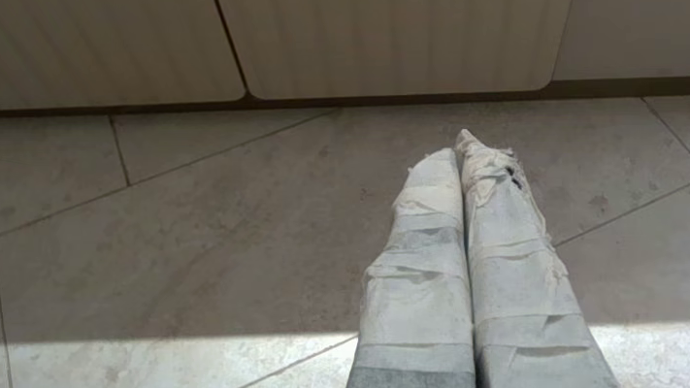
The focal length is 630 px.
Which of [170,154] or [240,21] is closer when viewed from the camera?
[240,21]

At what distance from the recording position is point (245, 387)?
2.397 ft

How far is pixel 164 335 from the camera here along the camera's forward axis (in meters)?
0.778

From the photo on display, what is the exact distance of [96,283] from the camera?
0.827 m

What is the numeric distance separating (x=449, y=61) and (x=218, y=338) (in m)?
0.453

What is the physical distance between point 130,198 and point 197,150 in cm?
11.2

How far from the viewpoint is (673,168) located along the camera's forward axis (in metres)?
0.817

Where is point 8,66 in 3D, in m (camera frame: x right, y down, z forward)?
(-0.436, -0.167, 0.864)

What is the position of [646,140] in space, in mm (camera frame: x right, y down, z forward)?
(426, -77, 847)

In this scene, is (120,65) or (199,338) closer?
(199,338)

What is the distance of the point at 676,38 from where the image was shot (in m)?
0.781

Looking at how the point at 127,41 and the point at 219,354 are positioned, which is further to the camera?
the point at 127,41

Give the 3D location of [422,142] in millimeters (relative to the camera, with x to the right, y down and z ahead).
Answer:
(112, -75, 893)

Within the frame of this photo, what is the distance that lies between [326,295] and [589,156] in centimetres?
40.6

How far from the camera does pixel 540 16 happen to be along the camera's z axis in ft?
2.438

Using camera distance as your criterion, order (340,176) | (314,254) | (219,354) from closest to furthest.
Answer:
1. (219,354)
2. (314,254)
3. (340,176)

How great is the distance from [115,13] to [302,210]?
0.329 meters

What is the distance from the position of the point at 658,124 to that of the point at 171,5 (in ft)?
2.197

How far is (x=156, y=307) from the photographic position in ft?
2.620

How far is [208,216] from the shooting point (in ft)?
2.830

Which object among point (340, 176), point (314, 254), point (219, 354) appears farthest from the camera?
point (340, 176)

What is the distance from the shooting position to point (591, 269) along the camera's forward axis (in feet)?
2.477

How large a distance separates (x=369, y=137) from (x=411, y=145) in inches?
2.47
